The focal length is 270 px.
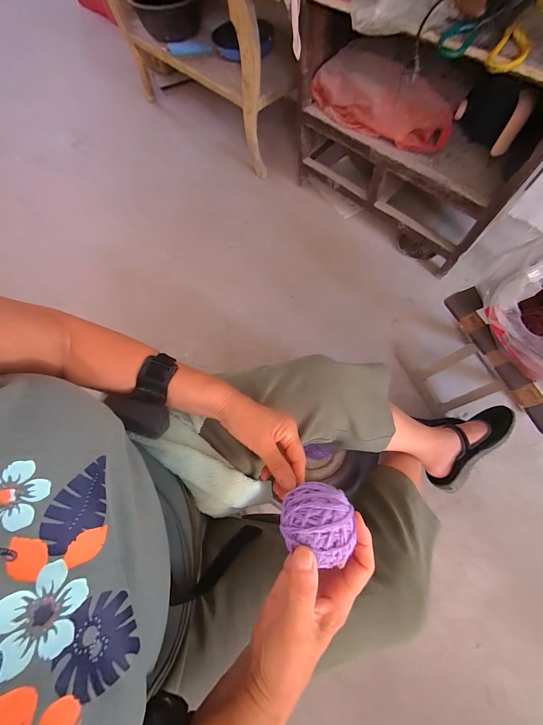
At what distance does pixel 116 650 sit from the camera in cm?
17.1

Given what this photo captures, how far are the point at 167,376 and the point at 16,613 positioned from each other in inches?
8.18

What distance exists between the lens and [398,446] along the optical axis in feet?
1.744

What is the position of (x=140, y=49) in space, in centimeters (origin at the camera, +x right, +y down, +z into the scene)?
(-58.1, -139.0, 119.7)

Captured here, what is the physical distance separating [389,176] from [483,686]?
1.303 metres

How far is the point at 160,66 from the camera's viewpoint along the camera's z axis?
1.311 metres

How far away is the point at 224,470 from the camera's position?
0.340 metres

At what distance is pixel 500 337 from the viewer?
0.415 metres

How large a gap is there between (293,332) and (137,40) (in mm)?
1442

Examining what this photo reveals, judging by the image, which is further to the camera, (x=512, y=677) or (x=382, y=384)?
(x=512, y=677)

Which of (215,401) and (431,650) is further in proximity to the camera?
(431,650)

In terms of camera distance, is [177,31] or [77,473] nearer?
[77,473]

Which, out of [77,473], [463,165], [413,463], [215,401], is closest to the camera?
[77,473]

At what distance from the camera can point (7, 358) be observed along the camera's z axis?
0.717ft

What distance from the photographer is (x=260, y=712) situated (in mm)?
202

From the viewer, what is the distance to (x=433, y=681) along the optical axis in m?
0.601

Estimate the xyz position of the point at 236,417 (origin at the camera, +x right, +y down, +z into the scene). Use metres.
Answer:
(-0.040, 0.064, 0.312)

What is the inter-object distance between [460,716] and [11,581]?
0.965m

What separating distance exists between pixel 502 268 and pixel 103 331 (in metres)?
0.663

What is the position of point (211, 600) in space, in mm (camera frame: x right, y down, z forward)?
(-68, 268, 303)

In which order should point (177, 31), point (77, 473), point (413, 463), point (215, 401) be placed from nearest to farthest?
point (77, 473) < point (215, 401) < point (413, 463) < point (177, 31)

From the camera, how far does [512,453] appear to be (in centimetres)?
72.4

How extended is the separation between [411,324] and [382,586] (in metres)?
0.744
